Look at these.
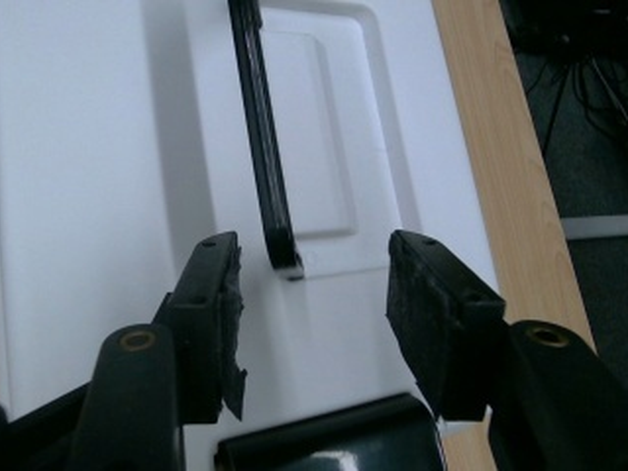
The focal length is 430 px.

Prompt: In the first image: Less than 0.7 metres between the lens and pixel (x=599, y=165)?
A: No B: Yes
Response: A

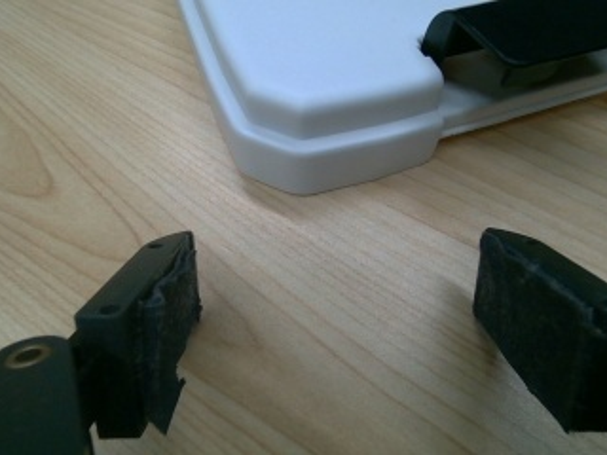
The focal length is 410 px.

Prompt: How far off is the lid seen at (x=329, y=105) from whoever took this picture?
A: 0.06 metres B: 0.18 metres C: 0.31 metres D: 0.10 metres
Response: D

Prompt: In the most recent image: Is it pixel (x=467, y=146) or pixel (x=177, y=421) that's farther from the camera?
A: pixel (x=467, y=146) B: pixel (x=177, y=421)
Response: A

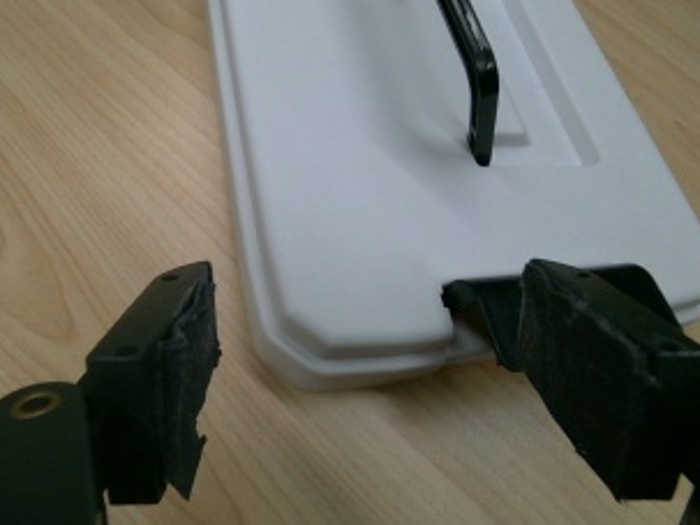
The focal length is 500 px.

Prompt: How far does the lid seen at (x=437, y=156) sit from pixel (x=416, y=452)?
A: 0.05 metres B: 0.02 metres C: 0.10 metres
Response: C

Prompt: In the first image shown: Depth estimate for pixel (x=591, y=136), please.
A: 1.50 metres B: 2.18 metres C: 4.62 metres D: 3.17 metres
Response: A

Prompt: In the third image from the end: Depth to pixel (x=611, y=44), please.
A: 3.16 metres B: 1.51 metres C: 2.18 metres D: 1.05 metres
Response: B

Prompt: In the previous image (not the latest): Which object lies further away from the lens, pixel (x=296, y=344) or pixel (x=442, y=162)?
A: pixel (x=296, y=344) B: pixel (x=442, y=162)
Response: B

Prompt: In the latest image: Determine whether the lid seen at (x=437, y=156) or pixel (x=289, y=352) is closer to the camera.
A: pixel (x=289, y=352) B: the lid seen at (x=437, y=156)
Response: A

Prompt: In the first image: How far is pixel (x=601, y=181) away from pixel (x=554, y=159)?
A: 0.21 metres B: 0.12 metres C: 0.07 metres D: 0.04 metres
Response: A

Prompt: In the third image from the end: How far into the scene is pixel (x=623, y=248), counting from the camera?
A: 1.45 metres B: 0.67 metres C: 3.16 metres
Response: A

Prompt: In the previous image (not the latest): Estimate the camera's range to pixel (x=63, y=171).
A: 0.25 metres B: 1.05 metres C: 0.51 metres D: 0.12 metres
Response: D

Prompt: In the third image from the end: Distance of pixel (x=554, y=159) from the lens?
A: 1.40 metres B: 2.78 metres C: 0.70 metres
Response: A

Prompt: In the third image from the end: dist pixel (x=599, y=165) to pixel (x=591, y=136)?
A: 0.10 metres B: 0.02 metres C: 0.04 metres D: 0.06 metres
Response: A

